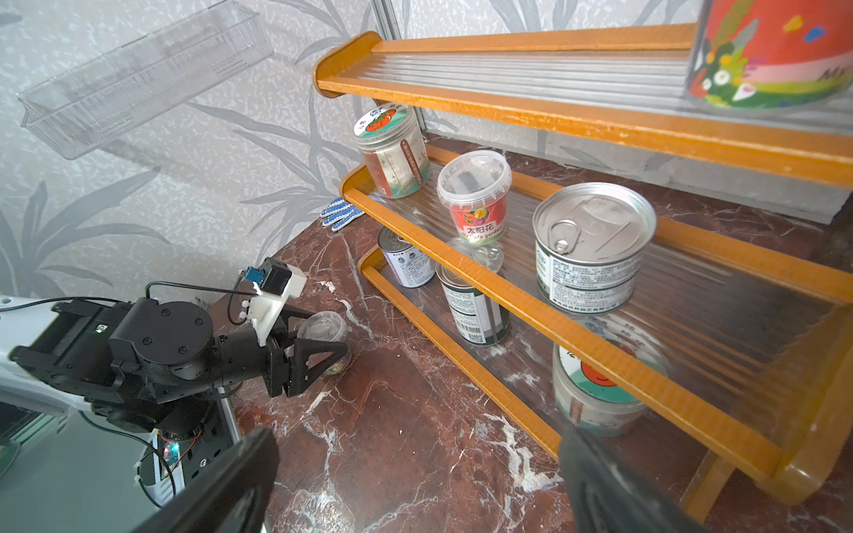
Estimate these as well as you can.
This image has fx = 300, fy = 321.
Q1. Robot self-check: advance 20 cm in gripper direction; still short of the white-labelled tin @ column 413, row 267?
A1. Yes.

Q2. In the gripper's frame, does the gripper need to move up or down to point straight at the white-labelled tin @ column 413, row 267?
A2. Down.

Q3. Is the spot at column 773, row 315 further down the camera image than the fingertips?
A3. No.

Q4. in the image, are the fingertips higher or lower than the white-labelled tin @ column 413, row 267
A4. Lower.

